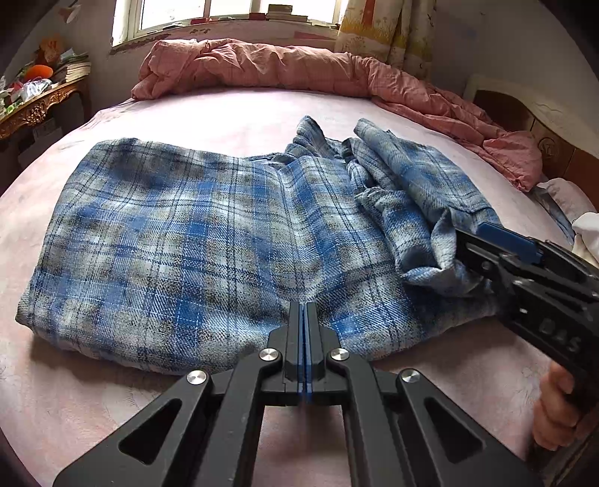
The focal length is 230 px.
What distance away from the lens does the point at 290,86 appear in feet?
2.29

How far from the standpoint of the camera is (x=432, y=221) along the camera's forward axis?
116 millimetres

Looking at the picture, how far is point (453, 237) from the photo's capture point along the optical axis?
0.10 m

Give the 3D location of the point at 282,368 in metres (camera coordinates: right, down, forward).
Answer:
(-0.006, 0.042, 0.073)

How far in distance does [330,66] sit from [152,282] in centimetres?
96.7

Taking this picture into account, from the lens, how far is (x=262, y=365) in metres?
0.07

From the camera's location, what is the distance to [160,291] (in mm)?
97

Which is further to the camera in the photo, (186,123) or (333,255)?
(186,123)

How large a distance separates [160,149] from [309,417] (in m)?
0.22

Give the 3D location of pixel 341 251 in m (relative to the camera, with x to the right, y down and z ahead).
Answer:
(0.024, 0.001, 0.131)

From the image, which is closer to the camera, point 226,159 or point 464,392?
point 464,392

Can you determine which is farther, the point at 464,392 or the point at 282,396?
the point at 464,392

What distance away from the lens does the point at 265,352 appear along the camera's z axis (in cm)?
7.8

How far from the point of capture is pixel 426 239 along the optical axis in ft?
0.36

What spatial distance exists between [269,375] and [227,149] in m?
0.27

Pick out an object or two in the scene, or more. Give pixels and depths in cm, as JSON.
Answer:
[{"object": "pink bed", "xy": [232, 112], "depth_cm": 40.4}, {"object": "rumpled pink duvet", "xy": [299, 71], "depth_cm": 67.1}, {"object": "blue plaid flannel shirt", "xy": [195, 239], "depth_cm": 12.0}]

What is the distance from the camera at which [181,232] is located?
121 mm

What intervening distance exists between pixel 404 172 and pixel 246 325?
0.13 m
